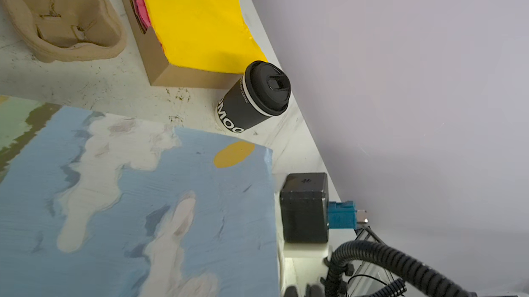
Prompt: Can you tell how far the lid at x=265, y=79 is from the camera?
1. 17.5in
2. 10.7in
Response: 1.

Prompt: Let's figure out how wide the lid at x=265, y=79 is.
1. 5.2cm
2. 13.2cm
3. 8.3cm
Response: 3.

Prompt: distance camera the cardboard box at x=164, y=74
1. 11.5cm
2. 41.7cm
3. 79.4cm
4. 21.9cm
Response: 2.

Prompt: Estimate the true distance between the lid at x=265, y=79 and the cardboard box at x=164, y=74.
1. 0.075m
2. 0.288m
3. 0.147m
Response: 3.

